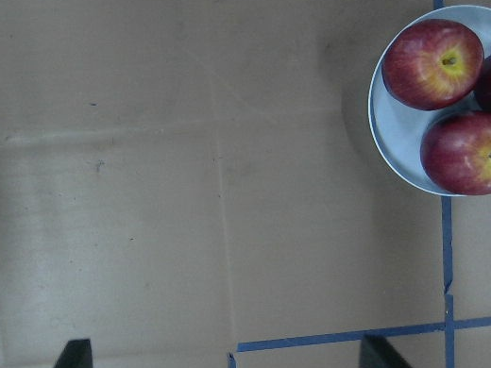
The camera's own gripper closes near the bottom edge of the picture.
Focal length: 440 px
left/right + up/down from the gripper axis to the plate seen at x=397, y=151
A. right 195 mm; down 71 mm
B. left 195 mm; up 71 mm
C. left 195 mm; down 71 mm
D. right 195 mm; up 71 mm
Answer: D. right 195 mm; up 71 mm
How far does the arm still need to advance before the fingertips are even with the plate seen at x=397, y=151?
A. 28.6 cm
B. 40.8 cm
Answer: A. 28.6 cm
